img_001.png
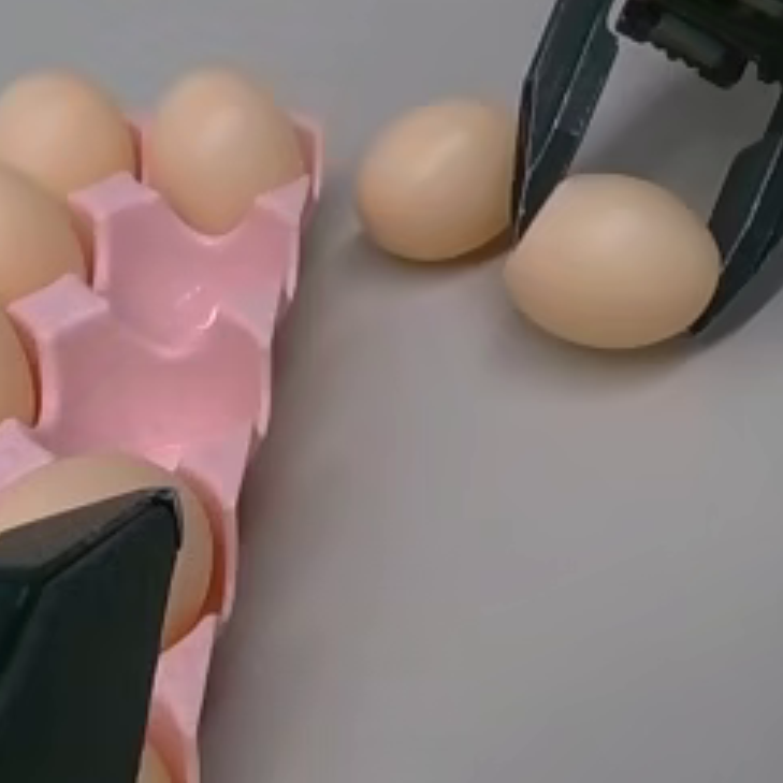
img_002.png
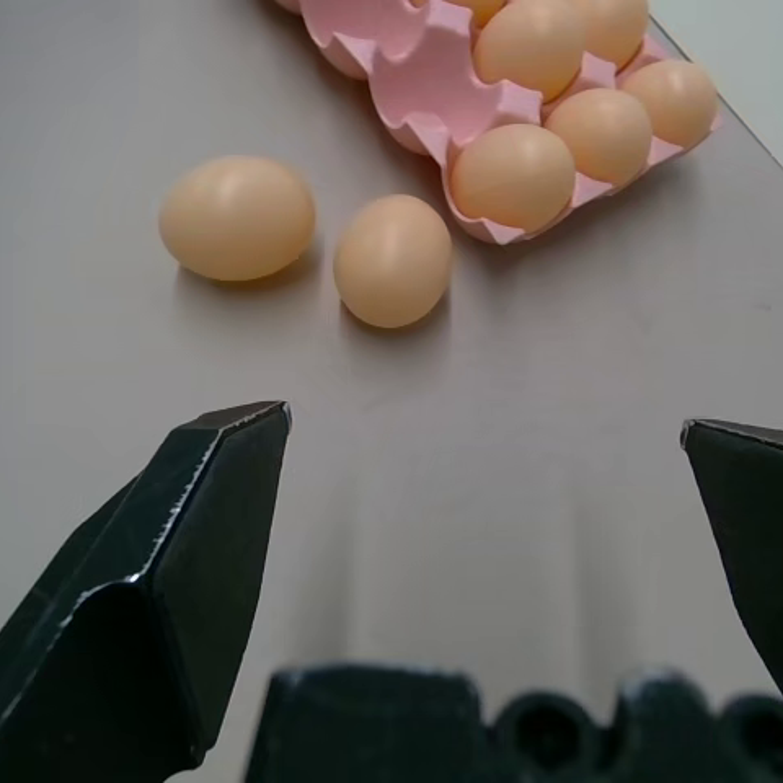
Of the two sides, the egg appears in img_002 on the left.
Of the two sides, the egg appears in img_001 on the right.
